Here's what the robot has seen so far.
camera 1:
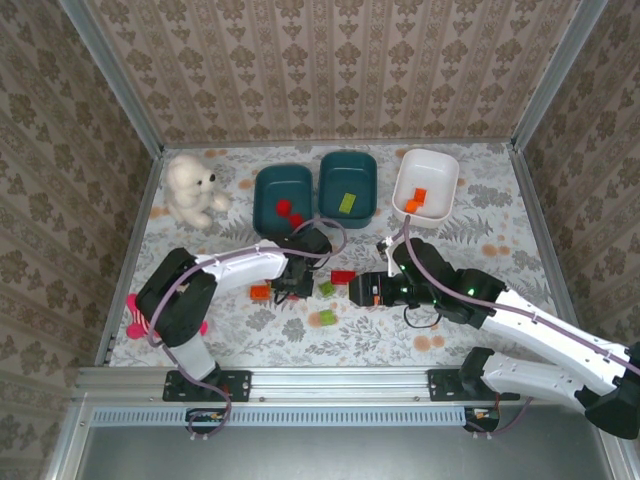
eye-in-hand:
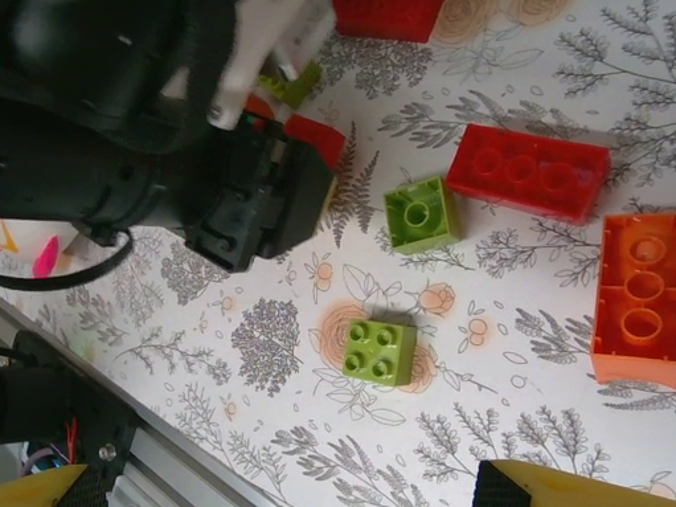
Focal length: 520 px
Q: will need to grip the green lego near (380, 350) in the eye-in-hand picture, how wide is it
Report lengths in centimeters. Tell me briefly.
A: Close to 3.7 cm.
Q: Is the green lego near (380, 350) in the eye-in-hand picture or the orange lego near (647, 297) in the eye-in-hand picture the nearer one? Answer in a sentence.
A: The orange lego is nearer.
